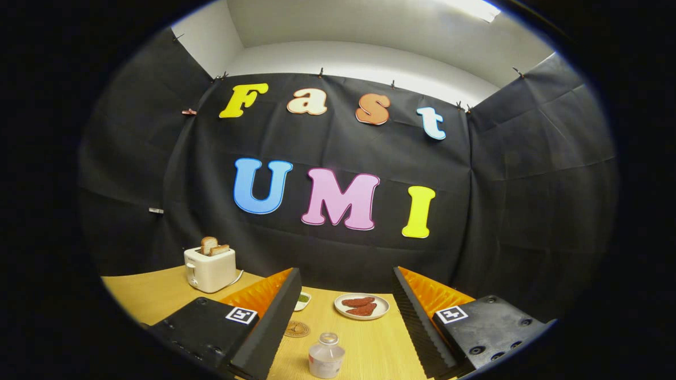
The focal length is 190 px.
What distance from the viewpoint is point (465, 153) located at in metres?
0.913

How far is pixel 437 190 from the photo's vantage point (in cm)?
86.4

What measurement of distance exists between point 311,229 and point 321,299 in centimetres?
36.4

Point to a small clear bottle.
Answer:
(326, 355)

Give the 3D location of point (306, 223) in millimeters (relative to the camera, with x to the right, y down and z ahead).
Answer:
(-142, 175, 825)

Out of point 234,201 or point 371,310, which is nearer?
point 371,310

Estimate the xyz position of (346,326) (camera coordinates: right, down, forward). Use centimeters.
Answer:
(1.5, 43.2, 38.2)

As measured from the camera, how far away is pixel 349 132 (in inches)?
36.37

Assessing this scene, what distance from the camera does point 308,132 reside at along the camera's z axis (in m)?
0.919

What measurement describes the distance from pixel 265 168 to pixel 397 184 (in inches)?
25.74

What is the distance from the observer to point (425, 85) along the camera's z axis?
45.79 inches

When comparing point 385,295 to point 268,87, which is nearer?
point 385,295

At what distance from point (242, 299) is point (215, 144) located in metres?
1.125

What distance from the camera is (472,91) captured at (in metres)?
1.247

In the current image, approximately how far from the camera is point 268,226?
0.820 m

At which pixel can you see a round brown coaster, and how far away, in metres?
(297, 328), 0.342 metres

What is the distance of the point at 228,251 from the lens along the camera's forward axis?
0.588m

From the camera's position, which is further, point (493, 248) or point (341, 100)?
point (341, 100)

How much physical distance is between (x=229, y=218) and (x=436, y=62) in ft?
7.972

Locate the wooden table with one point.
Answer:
(374, 345)
